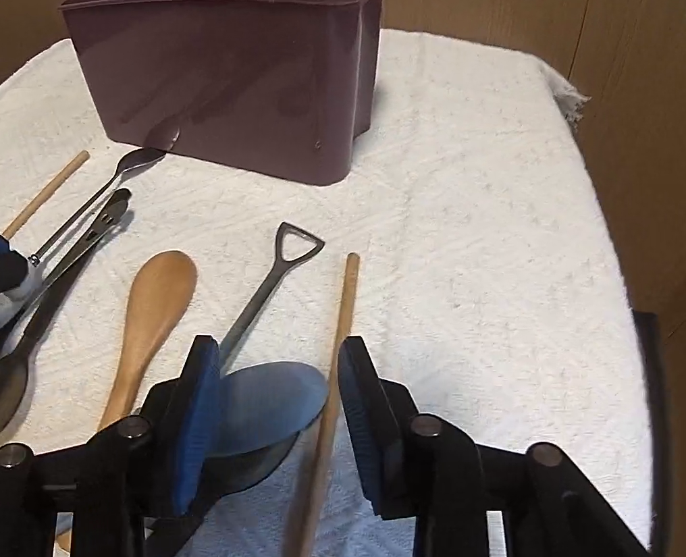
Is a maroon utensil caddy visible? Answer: yes
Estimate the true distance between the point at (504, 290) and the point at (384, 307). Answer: Around 6.0 centimetres, point to point.
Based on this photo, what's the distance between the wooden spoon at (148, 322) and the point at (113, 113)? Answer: Around 15.3 centimetres.
